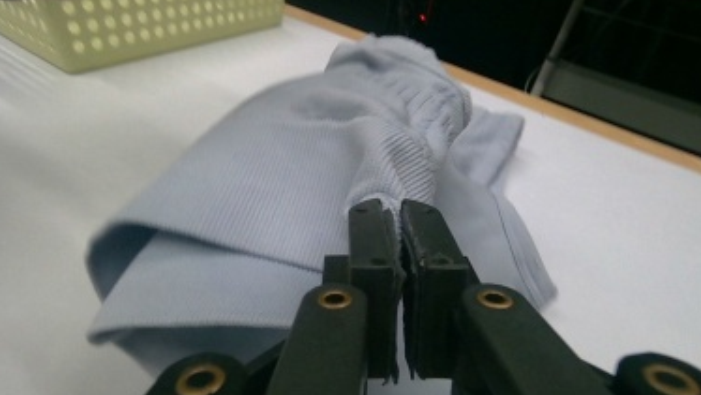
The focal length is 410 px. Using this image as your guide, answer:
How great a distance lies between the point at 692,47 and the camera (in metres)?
1.350

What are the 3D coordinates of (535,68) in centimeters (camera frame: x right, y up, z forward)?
(75.4, 52.8, 165.6)

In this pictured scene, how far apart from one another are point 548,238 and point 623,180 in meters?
0.134

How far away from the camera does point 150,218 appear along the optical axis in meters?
0.105

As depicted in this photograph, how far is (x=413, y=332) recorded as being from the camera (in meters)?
0.082

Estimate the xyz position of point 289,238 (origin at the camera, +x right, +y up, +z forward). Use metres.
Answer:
(-0.016, -0.011, 0.109)

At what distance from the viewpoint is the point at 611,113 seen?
5.086ft

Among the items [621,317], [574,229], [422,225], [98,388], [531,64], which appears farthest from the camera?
[531,64]

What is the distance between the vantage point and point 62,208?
23.0 cm

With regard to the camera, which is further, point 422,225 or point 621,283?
point 621,283

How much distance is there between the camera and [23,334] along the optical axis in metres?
0.171

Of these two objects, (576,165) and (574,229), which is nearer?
(574,229)

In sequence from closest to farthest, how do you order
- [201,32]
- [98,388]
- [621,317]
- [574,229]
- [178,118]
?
[98,388], [621,317], [574,229], [178,118], [201,32]

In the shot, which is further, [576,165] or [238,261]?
[576,165]

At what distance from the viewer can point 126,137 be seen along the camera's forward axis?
0.960 feet

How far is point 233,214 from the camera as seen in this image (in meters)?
0.110

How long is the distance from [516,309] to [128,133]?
303 millimetres

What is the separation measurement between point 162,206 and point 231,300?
0.116 feet

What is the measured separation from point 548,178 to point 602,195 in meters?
0.043

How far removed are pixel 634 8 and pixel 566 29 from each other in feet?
0.678

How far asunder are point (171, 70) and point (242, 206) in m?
0.329

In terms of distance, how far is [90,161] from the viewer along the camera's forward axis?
266 millimetres

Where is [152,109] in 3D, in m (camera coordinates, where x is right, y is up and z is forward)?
(-0.157, 0.070, 0.328)
